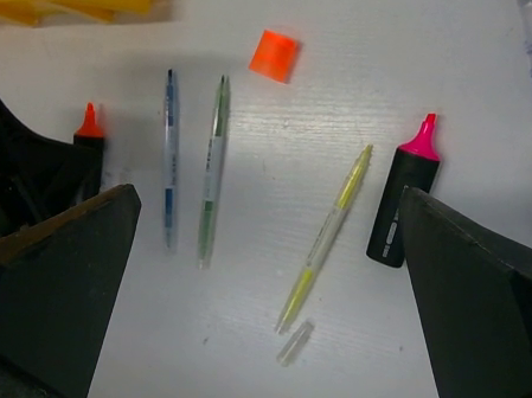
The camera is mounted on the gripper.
Query: the cap at (277, 50), width
Result: Maybe 28 mm.
Query: Distance of the cap at (277, 50) relative to the marker at (414, 168)?
Result: Around 123 mm.
